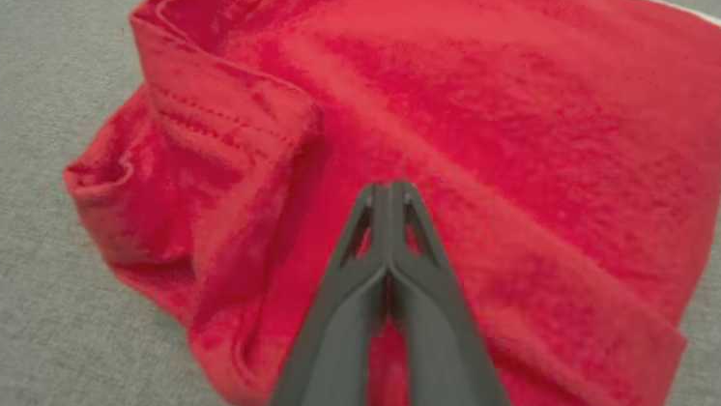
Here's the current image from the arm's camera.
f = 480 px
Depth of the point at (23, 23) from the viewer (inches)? 10.5 inches.
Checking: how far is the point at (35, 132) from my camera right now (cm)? 20.3 centimetres.
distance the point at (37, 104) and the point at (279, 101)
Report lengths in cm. 15.7 centimetres.
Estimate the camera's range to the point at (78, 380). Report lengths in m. 0.139 metres.
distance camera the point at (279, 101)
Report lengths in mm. 126 millimetres.
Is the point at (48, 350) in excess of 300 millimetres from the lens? No.
